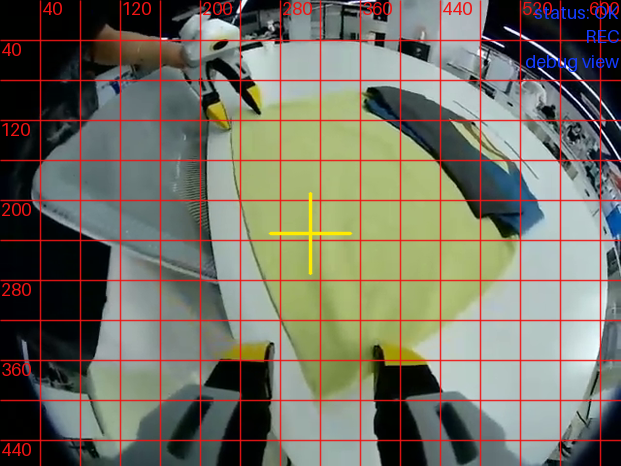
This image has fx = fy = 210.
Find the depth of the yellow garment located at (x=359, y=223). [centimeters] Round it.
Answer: 16 cm
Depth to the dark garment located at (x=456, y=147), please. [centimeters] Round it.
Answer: 22 cm
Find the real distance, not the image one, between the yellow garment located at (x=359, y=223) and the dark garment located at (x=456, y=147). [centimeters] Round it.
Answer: 21 cm
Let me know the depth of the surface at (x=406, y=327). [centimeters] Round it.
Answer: 12 cm
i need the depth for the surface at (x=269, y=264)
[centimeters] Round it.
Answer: 14 cm
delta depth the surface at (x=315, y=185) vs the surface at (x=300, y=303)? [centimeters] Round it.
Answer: 5 cm
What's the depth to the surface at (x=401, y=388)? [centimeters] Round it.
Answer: 6 cm
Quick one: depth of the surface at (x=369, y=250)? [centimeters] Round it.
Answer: 15 cm
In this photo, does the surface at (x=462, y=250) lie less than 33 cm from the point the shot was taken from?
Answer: yes
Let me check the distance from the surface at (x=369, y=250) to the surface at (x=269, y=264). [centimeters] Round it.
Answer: 7 cm
